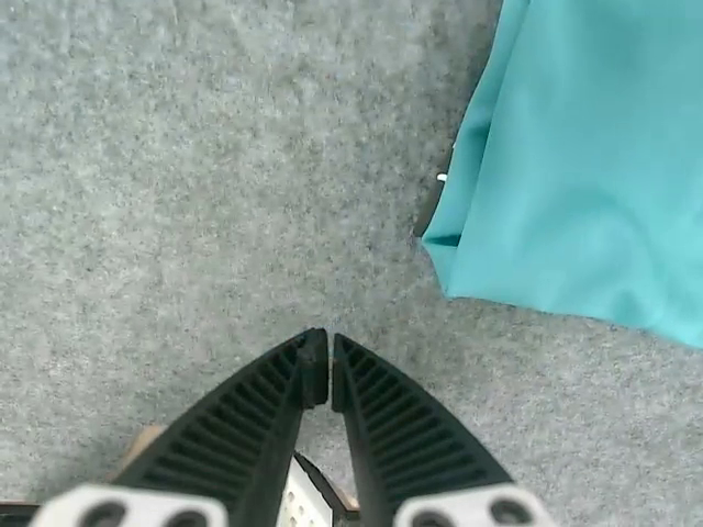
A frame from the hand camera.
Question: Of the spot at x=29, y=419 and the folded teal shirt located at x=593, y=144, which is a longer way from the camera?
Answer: the spot at x=29, y=419

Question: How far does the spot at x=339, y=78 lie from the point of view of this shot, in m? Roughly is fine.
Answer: 0.21m

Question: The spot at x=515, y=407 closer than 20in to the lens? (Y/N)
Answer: Y

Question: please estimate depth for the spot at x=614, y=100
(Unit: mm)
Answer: 184mm

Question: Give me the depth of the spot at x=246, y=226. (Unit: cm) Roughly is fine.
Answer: 23cm

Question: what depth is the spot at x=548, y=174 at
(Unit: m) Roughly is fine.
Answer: 0.19m

